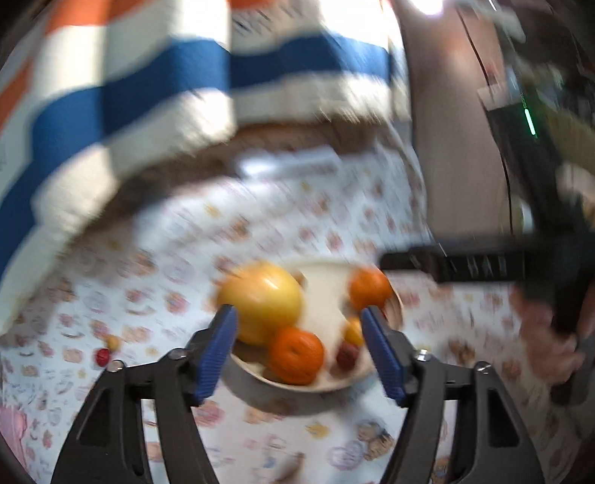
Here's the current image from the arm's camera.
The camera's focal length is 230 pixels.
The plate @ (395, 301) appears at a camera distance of 23.9 cm.
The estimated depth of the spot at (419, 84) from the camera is 32.2 cm.
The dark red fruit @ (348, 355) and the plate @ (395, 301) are 9.1 cm apart.
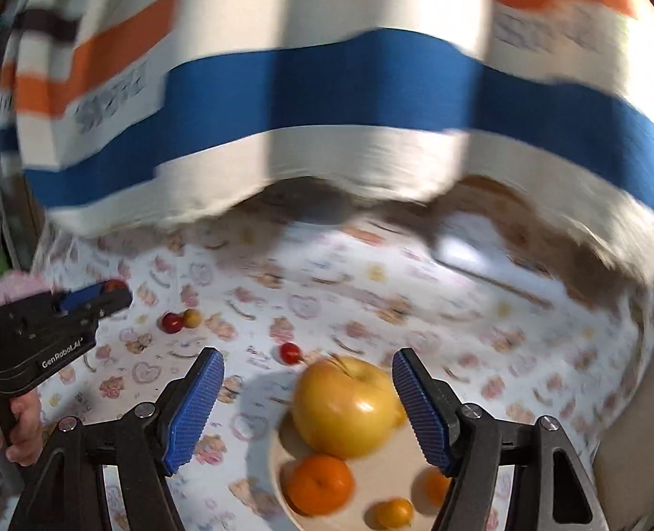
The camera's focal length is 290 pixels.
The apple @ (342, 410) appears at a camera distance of 18.6 cm.
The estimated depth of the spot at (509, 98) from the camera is 20.0 cm.
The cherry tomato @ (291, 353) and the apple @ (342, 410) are 12.9 cm apart.
